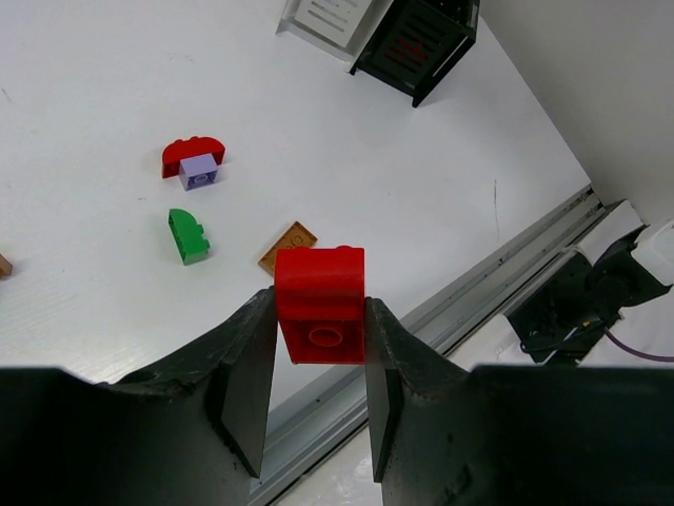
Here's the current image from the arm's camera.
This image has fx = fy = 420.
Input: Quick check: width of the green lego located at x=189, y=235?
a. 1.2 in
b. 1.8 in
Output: a. 1.2 in
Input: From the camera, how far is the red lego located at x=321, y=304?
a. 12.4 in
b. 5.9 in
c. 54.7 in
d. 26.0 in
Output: b. 5.9 in
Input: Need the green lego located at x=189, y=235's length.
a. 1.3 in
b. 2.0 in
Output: b. 2.0 in
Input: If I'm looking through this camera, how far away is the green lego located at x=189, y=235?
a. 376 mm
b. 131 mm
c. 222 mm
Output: a. 376 mm
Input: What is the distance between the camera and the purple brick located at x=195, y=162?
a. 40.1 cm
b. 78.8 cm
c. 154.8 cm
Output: a. 40.1 cm
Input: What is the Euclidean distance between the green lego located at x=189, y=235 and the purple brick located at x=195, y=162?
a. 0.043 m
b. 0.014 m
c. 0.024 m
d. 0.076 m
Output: d. 0.076 m
